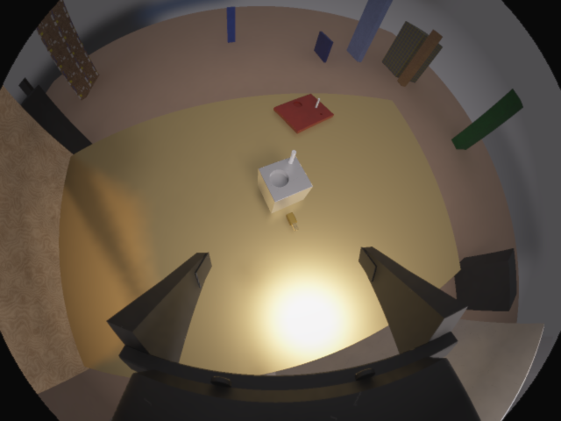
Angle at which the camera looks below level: 72 deg
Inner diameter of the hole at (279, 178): 3.0 centimeters
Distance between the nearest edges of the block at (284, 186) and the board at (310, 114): 10.1 centimeters
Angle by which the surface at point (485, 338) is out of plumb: 0 deg
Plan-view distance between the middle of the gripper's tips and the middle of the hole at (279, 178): 12.5 centimeters
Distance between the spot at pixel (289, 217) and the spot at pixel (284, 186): 6.3 centimeters
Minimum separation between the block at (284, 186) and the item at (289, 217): 1.5 centimeters
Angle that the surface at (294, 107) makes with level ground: 7 deg
